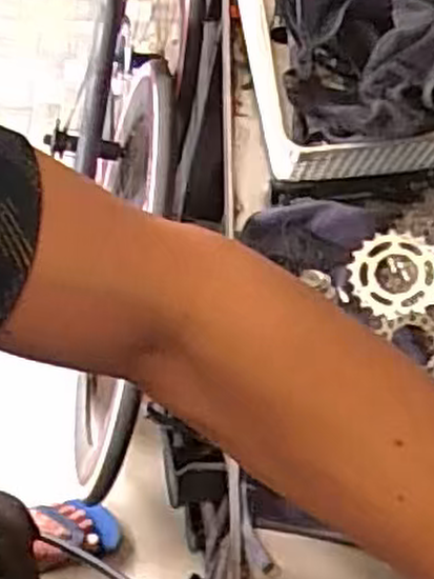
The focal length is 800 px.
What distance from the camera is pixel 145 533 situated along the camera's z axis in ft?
4.391

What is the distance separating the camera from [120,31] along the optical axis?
1.384 m

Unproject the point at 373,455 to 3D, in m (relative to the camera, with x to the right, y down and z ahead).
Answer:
(0.058, 0.061, 0.315)

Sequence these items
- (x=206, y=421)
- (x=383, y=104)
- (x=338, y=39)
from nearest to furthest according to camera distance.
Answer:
(x=206, y=421) < (x=383, y=104) < (x=338, y=39)

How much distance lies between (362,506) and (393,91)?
418 millimetres

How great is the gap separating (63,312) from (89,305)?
0.010 metres

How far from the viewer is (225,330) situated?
313 millimetres

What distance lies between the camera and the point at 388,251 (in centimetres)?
67.6

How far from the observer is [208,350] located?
1.032 ft

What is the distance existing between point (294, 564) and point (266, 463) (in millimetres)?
293

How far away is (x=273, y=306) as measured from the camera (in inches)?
12.48

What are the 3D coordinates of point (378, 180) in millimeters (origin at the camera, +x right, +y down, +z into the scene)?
(139, -96, 704)

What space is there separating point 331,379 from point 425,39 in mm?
410

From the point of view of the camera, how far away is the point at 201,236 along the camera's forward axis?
0.331 meters

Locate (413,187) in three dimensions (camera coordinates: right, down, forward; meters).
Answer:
(0.168, -0.089, 0.703)

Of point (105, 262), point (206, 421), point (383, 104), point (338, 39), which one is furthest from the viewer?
point (338, 39)

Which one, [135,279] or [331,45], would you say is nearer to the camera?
[135,279]

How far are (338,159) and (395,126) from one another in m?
0.063

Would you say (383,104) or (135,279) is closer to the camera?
(135,279)

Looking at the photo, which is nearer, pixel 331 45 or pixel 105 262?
pixel 105 262

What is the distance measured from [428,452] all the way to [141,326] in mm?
117

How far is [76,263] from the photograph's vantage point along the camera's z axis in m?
0.285

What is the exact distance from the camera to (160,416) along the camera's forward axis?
0.862 m
